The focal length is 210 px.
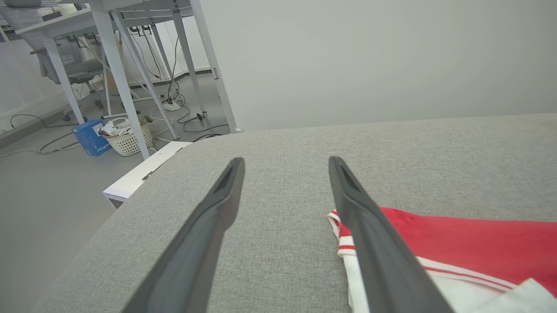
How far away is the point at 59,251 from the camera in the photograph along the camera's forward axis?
789mm

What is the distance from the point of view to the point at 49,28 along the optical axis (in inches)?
42.33

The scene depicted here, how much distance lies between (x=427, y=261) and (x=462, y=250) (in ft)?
0.116

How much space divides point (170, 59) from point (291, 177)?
3.061 m

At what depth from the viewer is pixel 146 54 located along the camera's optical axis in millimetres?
2434

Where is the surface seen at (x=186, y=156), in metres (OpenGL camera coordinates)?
(-0.184, -0.016, -0.430)

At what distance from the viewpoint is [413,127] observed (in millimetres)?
370

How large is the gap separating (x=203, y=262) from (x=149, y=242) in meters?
0.248

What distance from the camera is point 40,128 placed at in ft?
7.153

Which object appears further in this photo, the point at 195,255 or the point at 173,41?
the point at 173,41

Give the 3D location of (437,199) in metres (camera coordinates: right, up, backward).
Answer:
(0.175, -0.056, -0.226)

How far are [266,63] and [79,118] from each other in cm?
156.9

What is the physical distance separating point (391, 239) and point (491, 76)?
0.695 metres

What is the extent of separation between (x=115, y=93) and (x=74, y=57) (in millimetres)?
456

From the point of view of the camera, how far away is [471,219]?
0.645 feet

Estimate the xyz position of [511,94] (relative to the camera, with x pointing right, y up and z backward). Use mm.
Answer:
(600, 139, -513)

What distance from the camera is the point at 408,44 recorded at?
506 millimetres

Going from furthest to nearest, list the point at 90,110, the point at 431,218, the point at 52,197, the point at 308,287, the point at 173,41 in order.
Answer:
1. the point at 173,41
2. the point at 90,110
3. the point at 52,197
4. the point at 431,218
5. the point at 308,287

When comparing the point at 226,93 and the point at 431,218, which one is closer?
the point at 431,218

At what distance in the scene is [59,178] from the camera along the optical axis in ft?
4.205

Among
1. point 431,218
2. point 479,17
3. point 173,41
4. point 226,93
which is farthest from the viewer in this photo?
point 173,41

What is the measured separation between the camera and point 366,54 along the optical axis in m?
0.539

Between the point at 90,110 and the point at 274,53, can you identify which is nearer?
the point at 274,53
